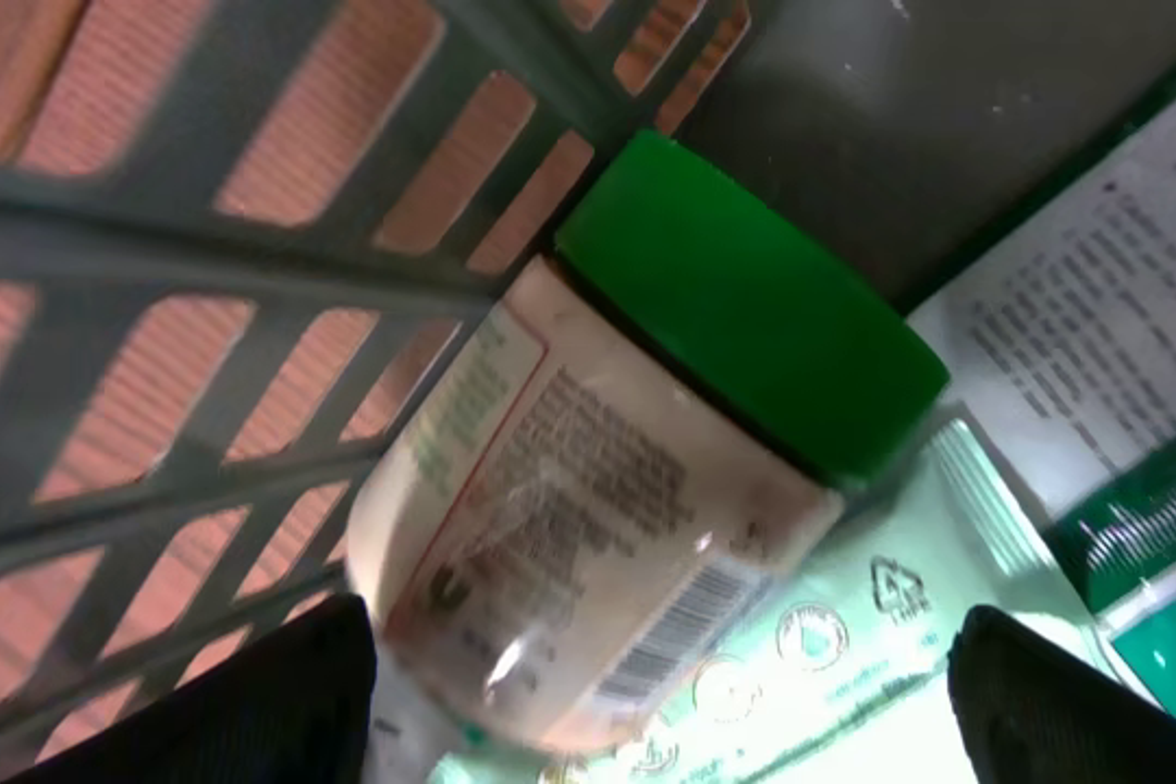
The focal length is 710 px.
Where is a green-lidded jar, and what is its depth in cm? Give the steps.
Position in the image: (689, 384)
Edges: (431, 694), (811, 239)
Size in the image = √((811 - 431)² + (694 - 239)²) = 593 px
Real size ≈ 8.2 cm
Depth = focal length · real size / size in the image = 710 · 8.2 / 593 = 9.8 cm
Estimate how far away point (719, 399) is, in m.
0.093
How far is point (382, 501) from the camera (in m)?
0.105
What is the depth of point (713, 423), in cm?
9.2
